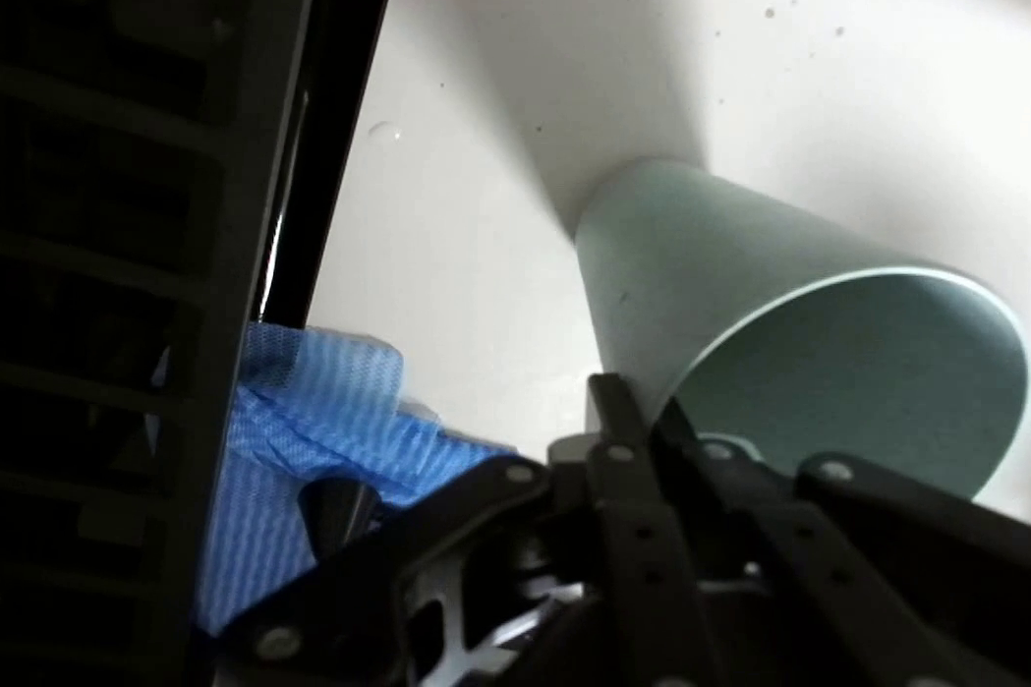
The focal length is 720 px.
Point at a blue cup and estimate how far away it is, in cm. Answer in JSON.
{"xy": [729, 259], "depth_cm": 16.5}
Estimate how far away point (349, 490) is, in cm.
28.9
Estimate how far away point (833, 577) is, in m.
0.088
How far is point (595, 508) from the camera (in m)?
0.106
